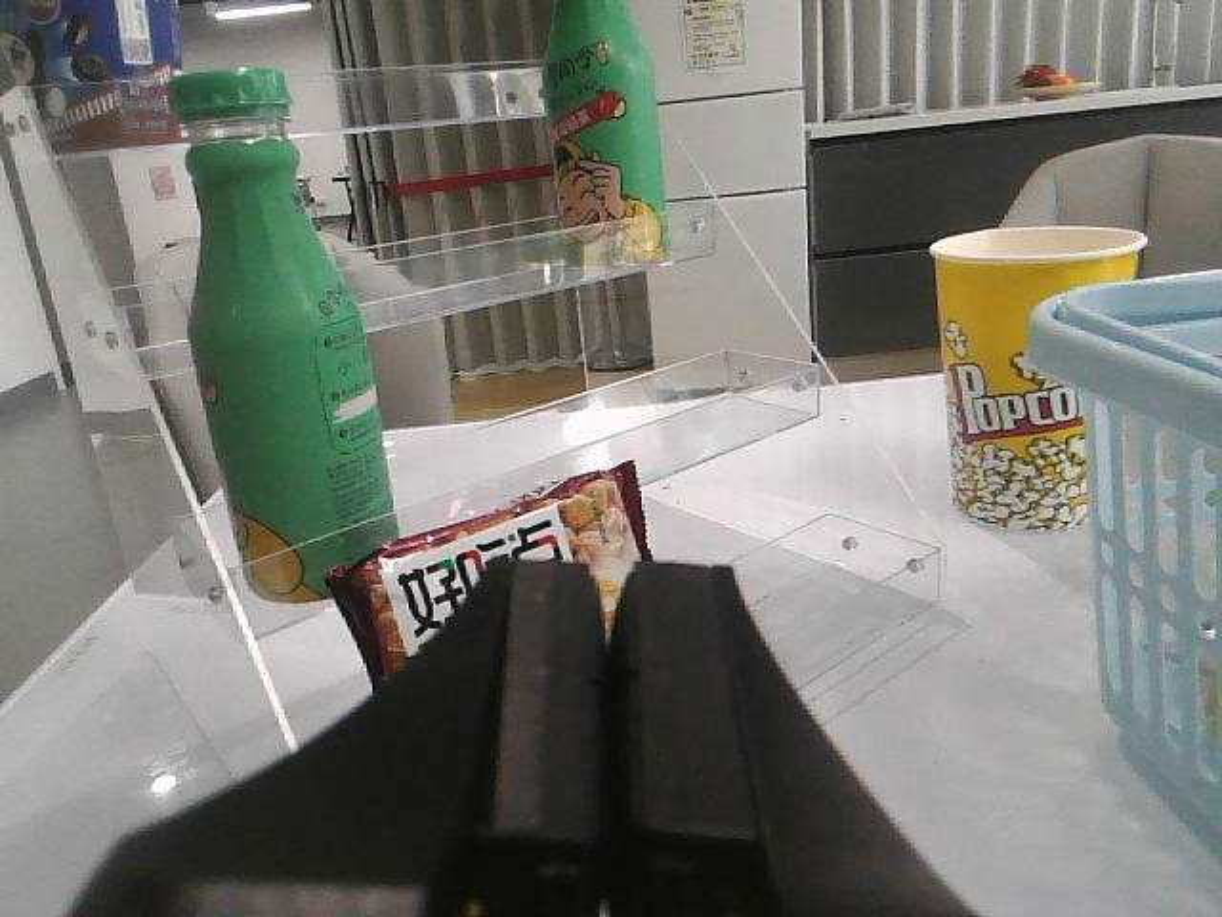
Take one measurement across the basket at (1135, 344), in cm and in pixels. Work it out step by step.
Actual size ~ 18.7 cm
Opposite edges: (1124, 283), (1124, 738)
Apparent size = 738 - 283 = 455 px
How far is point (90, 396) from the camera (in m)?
0.453
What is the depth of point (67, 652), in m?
0.574
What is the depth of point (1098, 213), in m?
1.612
